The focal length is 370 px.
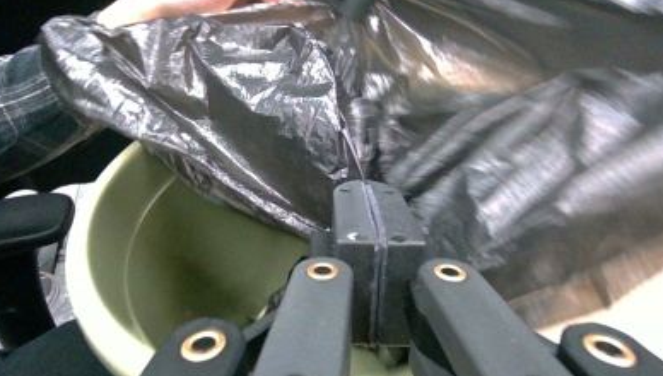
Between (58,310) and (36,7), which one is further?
(58,310)

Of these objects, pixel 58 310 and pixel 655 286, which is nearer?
pixel 655 286

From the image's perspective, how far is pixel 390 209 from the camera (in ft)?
0.304

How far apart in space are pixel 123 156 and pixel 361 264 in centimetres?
16.2

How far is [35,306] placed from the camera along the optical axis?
493 millimetres

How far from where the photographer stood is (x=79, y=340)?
1.341ft

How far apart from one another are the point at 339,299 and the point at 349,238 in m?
0.019

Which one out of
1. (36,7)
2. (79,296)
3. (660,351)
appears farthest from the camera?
(36,7)

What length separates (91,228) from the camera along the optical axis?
0.503ft

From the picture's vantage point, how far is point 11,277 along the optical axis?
45.0 centimetres

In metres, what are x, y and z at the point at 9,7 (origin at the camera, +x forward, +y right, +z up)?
(0.927, -0.825, 0.462)

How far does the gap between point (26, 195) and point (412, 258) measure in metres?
0.548

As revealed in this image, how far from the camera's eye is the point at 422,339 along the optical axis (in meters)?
0.071

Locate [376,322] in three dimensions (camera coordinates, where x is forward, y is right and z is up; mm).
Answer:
(81, 10, -29)

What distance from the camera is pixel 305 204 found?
164 mm

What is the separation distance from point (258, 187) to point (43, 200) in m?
0.427

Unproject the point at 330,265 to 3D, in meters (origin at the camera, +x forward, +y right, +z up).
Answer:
(0.070, 0.000, -0.015)

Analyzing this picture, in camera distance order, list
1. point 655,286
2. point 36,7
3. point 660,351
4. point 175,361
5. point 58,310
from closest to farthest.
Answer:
point 175,361 < point 660,351 < point 655,286 < point 36,7 < point 58,310

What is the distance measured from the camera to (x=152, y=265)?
200 mm

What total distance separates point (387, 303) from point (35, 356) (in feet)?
1.588

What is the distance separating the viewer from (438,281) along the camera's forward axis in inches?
2.65

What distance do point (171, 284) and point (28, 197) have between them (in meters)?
0.372

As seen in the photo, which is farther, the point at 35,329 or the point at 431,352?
the point at 35,329
